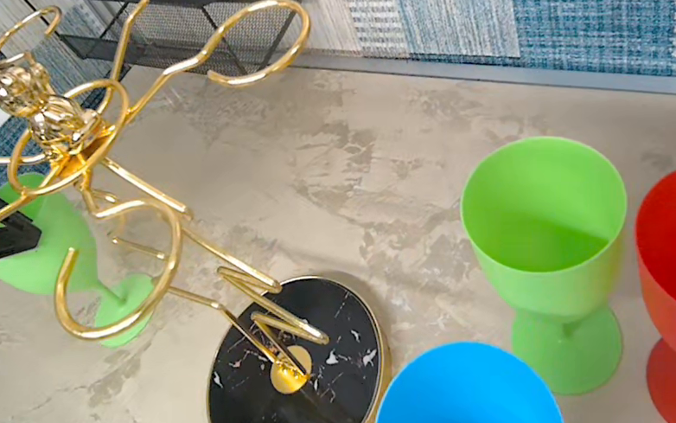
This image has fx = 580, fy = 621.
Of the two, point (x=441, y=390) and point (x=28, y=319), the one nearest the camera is point (x=441, y=390).
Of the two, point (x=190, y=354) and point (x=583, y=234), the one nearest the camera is point (x=583, y=234).
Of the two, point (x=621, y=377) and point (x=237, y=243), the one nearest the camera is point (x=621, y=377).
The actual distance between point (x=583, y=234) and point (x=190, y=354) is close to 362 mm.
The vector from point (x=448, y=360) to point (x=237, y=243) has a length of 351 mm.
